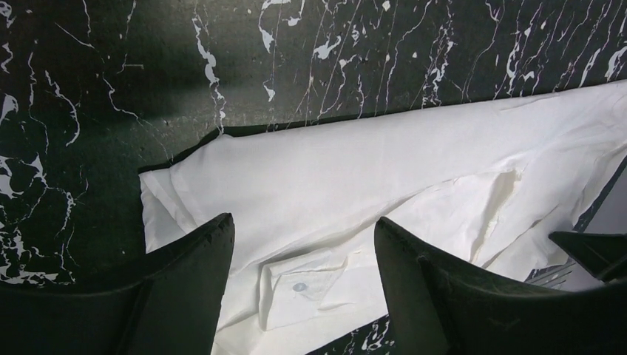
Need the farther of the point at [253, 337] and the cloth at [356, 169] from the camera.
The farther one is the point at [253, 337].
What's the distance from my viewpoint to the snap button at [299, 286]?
Maybe 30cm.
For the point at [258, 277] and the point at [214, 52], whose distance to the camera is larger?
the point at [258, 277]
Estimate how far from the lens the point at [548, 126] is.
It's 36cm away.
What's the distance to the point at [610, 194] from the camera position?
Roughly 61cm from the viewpoint.
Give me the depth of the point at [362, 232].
It's about 31cm away.
